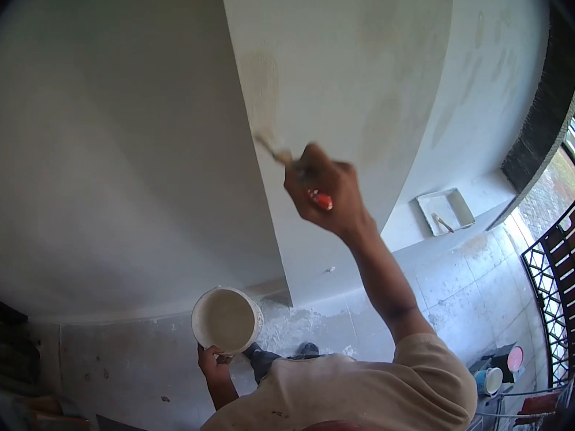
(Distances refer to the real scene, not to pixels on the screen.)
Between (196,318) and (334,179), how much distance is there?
55.0cm

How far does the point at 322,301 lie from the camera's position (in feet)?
5.06

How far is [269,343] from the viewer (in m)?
1.39

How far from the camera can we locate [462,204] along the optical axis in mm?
1134

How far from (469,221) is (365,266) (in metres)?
1.30

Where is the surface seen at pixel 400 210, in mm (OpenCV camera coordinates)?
(695, -33, 1262)

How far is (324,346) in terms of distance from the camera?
135.3cm

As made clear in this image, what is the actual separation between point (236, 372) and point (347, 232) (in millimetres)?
1501

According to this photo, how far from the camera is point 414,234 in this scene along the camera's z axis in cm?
113.5

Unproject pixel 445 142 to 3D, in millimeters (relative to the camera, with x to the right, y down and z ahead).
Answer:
(796, -362, 881)

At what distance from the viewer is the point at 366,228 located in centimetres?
26.9

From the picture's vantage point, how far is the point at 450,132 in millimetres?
823

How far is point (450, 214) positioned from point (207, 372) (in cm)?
145.0

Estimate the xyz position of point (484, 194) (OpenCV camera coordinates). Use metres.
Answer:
(1.619, -0.169, 1.300)

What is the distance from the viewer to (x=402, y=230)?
1168mm

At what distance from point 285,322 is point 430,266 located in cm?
127.6

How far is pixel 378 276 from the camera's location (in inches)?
11.81

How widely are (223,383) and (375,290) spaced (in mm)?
387
